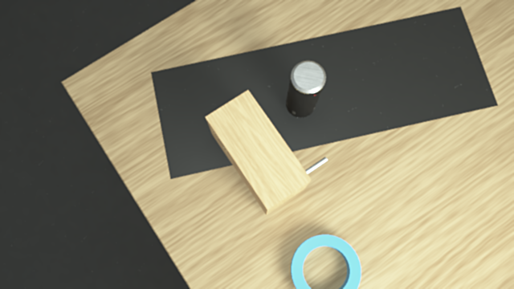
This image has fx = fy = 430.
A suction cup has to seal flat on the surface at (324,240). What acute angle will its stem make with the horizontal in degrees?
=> 90 deg
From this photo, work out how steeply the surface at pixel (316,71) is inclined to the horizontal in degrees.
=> 1 deg
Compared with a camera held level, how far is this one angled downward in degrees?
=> 77 deg
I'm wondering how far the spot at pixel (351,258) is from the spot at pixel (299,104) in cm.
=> 26 cm
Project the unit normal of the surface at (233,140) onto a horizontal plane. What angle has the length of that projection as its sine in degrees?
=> 0 deg
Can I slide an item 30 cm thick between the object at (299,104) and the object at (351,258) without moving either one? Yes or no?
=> no
